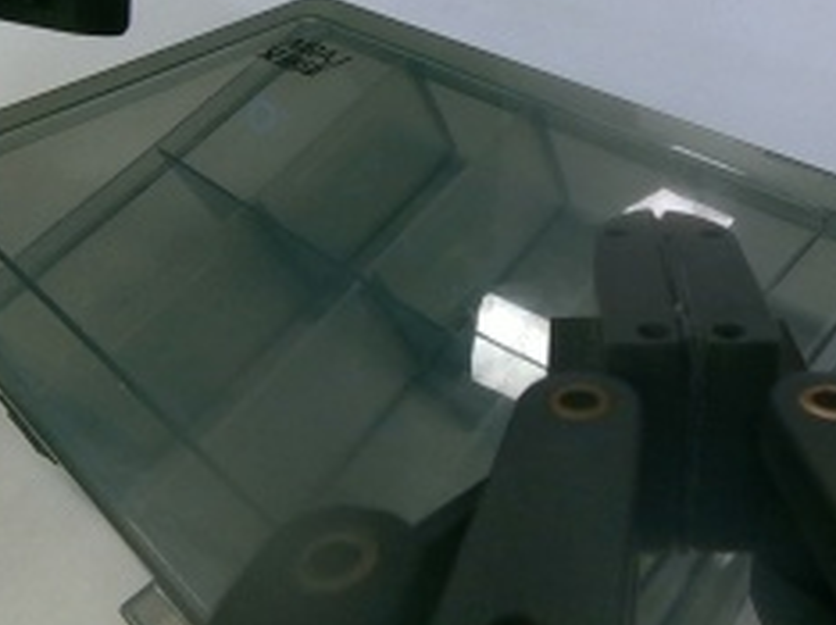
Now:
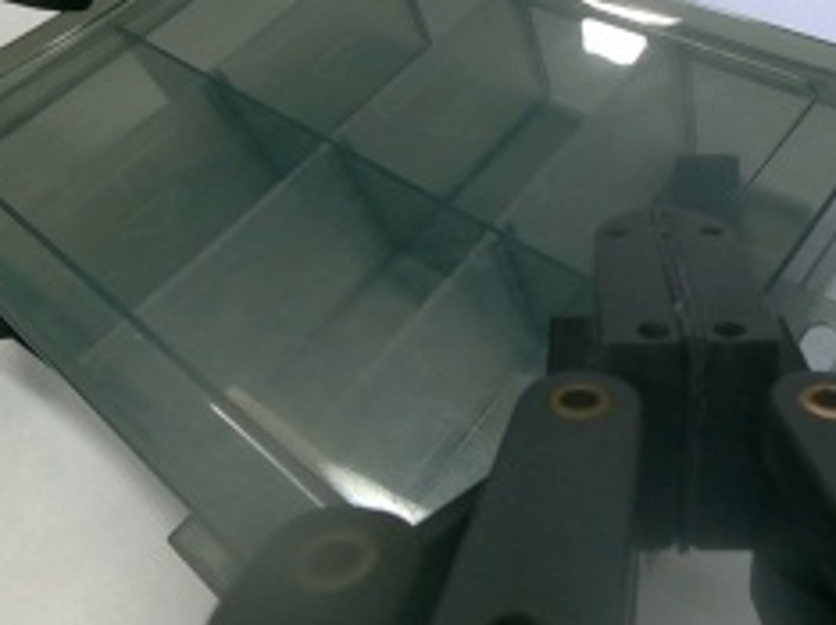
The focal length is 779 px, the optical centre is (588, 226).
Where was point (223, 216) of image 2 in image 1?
[267, 350]
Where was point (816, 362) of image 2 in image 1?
hidden
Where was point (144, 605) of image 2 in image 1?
out of view
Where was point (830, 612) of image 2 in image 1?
on the gripper
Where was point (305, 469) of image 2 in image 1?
hidden
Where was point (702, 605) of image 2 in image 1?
out of view
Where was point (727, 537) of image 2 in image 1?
on the gripper
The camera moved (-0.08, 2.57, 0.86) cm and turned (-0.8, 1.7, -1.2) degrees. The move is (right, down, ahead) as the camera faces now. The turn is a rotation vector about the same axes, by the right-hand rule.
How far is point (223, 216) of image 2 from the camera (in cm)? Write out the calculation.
In image 1: (267, 350)
Lens distortion: small
Corrected for the turn = (267, 350) rotated by (0.8, -1.7, 1.2) degrees = (238, 333)
Disparity in y = 333 - 216 = 117 px
Pixels from centre = 333 - 226 = 107 px
Depth = (focal length · move down - pixels from centre · move ahead) / disparity = (779 · 2.57 - 107 · 0.86) / 117 = (2002.03 - 92.02) / 117 = 1910.01 / 117 = 16.3 cm
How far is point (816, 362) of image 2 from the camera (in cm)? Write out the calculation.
In image 1: hidden, so can't triangulate
Depth ≈ 11.2 cm
